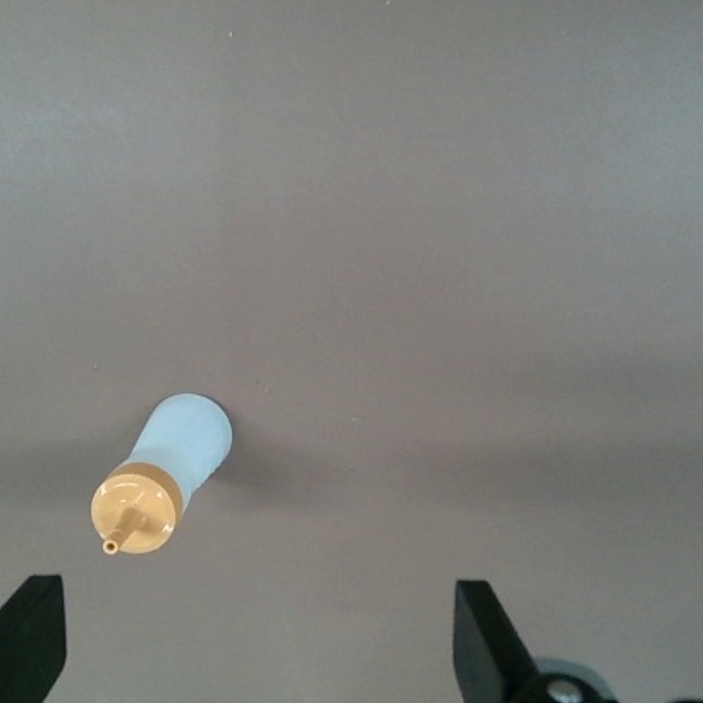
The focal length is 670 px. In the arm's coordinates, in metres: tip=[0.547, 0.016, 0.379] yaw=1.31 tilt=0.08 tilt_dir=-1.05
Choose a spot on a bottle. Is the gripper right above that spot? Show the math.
Bottle: pixel (169, 476)
Where the gripper would land: (318, 343)
Gap right in the picture ≈ -0.089 m
Gap up in the picture ≈ -0.062 m
Picture right, in the arm's axes = (cos(yaw), sin(yaw)) = (cos(1.31), sin(1.31)) = (0.258, 0.966)
Picture up, in the arm's axes = (-sin(yaw), cos(yaw)) = (-0.966, 0.258)
Move = gap right × picture right + gap up × picture up = -0.089 × (0.258, 0.966) + (-0.062) × (-0.966, 0.258) = (0.037, -0.102) m
Target = tip + move = (0.547, 0.016) + (0.037, -0.102) = (0.584, -0.086) m
Distance to move = √(0.037² + (-0.102)²) = 0.109 m
Lined up (within 0.02 m)? 0.109 ≥ 0.02, so no
